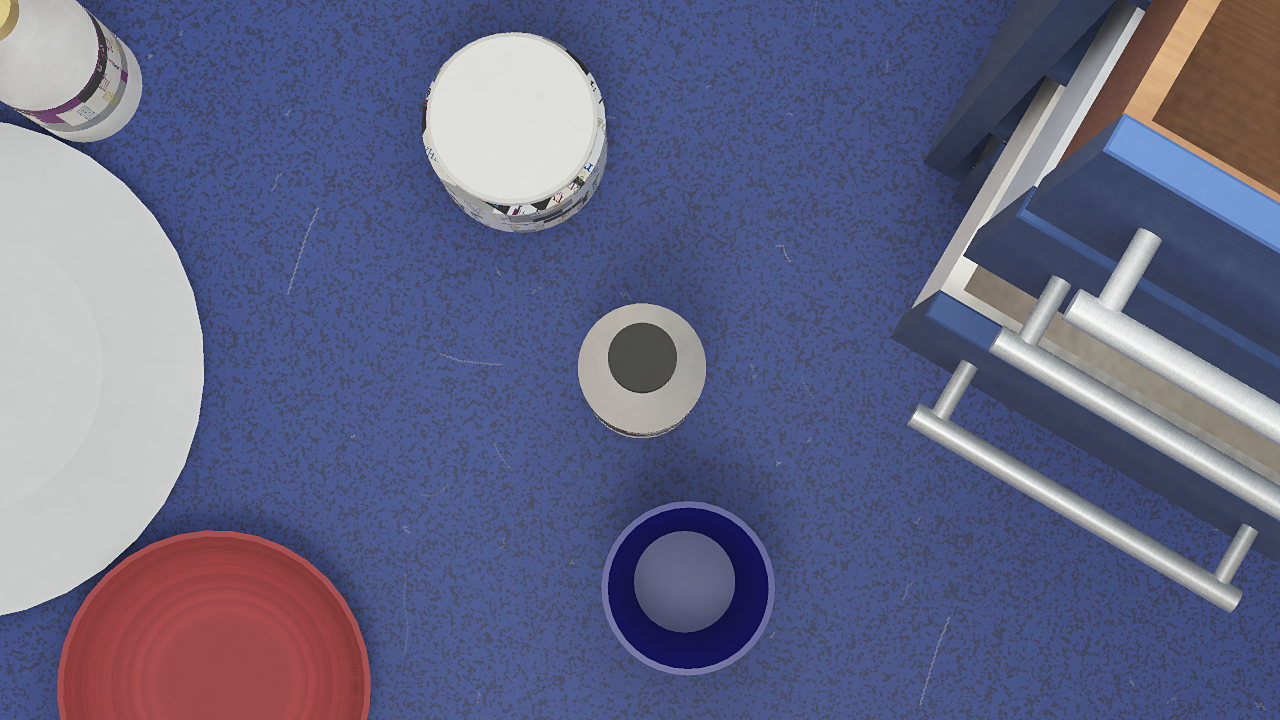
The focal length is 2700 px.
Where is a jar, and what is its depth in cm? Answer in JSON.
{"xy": [516, 131], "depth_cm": 128.7}
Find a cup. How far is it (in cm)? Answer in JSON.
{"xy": [688, 588], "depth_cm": 138.6}
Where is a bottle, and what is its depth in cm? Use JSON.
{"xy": [641, 370], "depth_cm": 116.5}
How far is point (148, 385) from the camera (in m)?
1.384
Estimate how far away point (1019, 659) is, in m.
1.389
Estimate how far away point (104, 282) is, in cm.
139.0
